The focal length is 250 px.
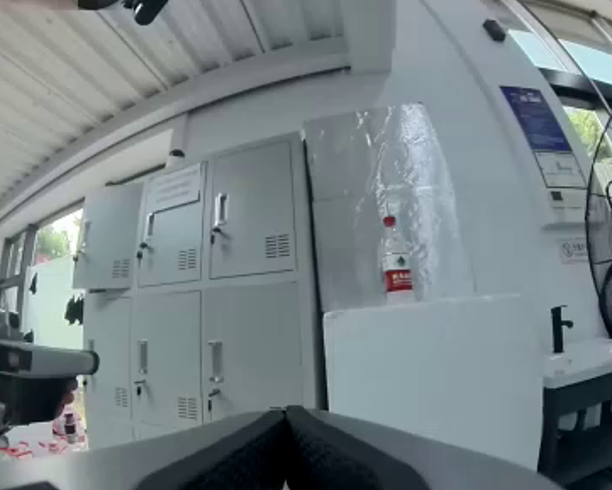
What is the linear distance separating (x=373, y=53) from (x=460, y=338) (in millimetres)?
1519

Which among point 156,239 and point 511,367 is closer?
point 511,367

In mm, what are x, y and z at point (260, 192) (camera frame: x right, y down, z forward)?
(-135, -159, 764)

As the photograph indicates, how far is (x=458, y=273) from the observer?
0.66 m

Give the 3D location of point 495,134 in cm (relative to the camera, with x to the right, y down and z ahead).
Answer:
(97.2, -58.9, 115.2)

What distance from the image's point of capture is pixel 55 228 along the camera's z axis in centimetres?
214.6

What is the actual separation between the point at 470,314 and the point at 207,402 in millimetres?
703

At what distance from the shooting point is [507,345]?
461 mm

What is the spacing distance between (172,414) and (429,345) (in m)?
0.73

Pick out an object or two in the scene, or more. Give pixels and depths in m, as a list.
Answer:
- lockers (200, 307): 0.688 m

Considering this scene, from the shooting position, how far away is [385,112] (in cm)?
86.4

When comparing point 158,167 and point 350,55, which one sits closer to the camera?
point 350,55

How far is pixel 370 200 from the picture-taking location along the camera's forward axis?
774mm

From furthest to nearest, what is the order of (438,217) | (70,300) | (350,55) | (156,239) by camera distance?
(70,300) > (350,55) > (156,239) > (438,217)

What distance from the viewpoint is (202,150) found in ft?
5.02

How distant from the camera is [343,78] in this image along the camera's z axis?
1464mm

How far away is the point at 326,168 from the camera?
0.83m

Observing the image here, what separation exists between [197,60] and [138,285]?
1.54 metres
